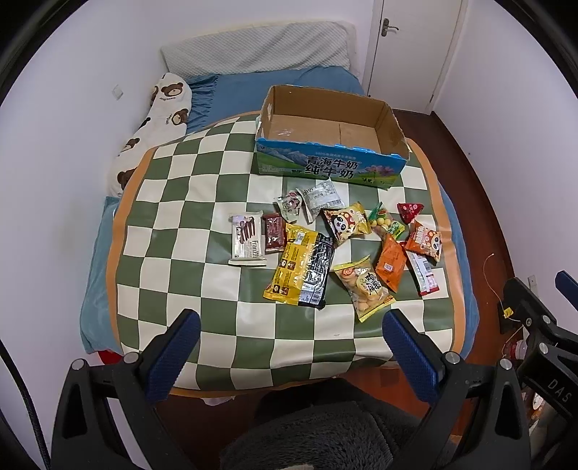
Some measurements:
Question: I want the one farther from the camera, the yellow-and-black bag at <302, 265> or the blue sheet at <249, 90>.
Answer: The blue sheet is deeper.

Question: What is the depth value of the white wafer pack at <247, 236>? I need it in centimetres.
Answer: Estimated at 45.1 centimetres.

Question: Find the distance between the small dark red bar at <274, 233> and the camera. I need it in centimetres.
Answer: 45.9 centimetres from the camera.

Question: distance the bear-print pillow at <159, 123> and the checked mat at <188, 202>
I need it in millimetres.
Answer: Roughly 1041 millimetres.

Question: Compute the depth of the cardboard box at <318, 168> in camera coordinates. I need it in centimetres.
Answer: The camera is 46.4 centimetres from the cardboard box at <318, 168>.

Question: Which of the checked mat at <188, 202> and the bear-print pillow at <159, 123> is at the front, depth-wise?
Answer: The checked mat, it seems.

